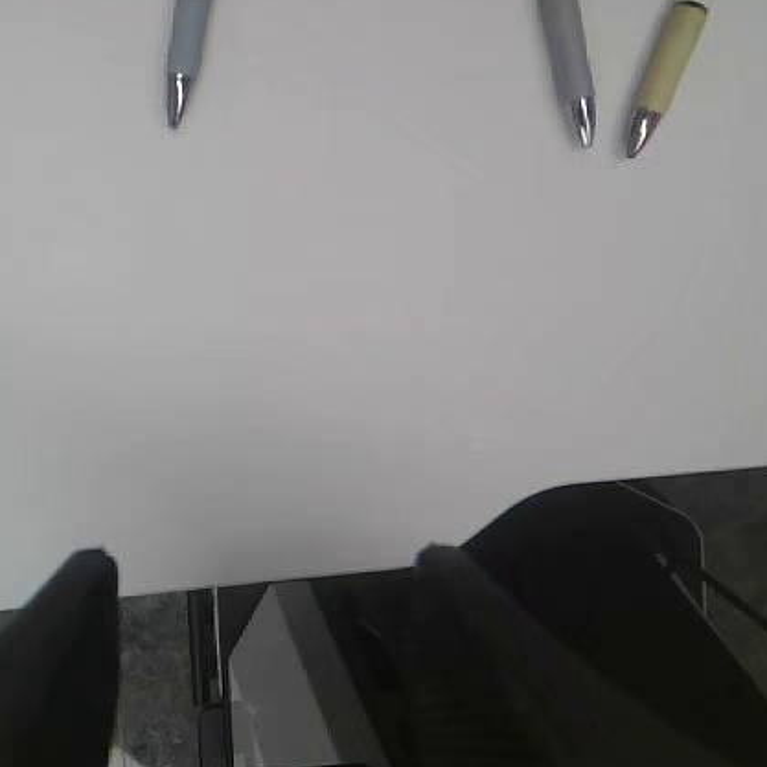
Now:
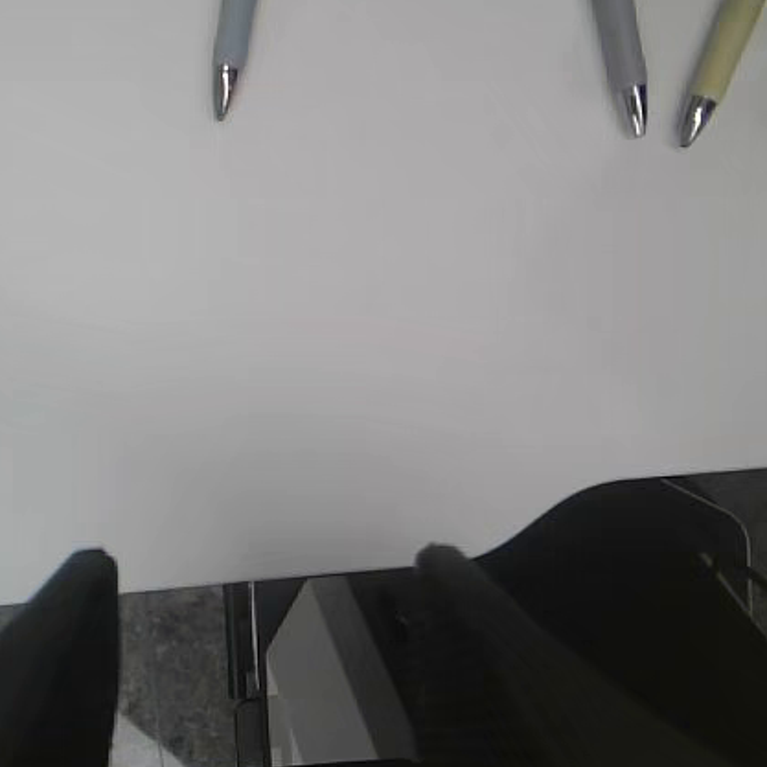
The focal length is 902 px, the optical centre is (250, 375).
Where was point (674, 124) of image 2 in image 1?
[620, 135]
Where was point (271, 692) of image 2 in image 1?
[234, 698]
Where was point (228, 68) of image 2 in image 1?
[182, 77]
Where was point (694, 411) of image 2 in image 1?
[641, 416]
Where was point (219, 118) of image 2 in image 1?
[173, 127]
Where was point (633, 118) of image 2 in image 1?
[581, 129]
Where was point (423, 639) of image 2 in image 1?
on the gripper
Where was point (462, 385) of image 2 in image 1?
[415, 392]
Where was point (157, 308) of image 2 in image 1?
[111, 315]
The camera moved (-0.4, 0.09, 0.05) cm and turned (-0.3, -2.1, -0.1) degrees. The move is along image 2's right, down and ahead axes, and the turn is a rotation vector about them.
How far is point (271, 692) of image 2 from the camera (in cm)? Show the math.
Same point in image 1: (234, 698)
Lens distortion: small
Corrected for the turn = (234, 698) rotated by (0.3, 2.1, 0.1) degrees = (267, 693)
Disparity in x = 267 − 271 = -4 px, too small to triangulate
Depth by eye ≈ 97.3 cm
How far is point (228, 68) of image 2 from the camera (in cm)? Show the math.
Same point in image 1: (182, 77)
Lens distortion: small
Corrected for the turn = (182, 77) rotated by (0.3, 2.1, 0.1) degrees = (216, 72)
Disparity in x = 216 − 228 = -12 px
Pixels from centre = 216 − 250 = -34 px
Depth = (focal length × move right − pixels from centre × move ahead) / disparity = (902 × (-0.4) − (-34) × 0.05) / (-12) = (-360.8 − (-1.7)) / (-12) = -359.1 / (-12) = 29.9 cm
